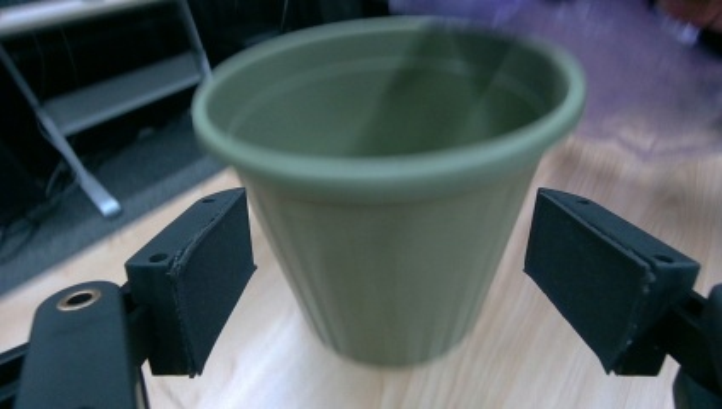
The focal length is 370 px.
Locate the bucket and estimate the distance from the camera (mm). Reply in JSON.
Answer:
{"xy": [392, 195], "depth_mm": 150}

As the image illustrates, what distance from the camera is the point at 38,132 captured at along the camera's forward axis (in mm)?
1529

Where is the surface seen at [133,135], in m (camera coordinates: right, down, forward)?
(-1.226, -0.373, 1.978)

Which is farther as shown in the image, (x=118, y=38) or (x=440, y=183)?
(x=118, y=38)

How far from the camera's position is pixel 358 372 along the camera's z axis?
28.2 centimetres

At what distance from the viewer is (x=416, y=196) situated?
0.15 m

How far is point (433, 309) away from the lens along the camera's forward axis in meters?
0.23

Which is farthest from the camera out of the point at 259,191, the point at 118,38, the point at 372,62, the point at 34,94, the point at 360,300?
the point at 118,38

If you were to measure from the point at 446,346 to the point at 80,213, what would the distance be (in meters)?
1.77

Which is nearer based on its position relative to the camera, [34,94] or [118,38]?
[34,94]

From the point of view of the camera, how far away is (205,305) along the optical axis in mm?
76

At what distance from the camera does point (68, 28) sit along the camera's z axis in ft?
5.12

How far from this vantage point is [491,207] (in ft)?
0.57

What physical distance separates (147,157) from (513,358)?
6.613 feet

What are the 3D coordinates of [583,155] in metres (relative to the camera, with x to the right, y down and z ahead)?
(0.289, -0.063, 0.478)

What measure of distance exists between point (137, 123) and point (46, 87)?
43.3cm

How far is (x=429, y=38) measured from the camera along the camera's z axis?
29.4cm

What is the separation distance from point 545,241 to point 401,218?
0.08 metres
